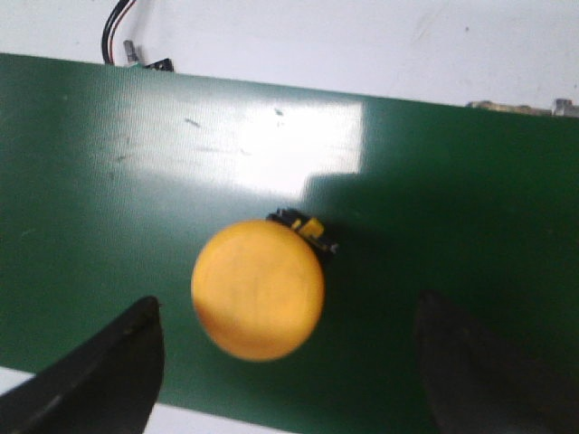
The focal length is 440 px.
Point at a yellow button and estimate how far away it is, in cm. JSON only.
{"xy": [258, 278], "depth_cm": 12.2}
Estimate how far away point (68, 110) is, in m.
0.209
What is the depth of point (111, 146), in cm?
20.7
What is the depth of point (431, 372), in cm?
10.6
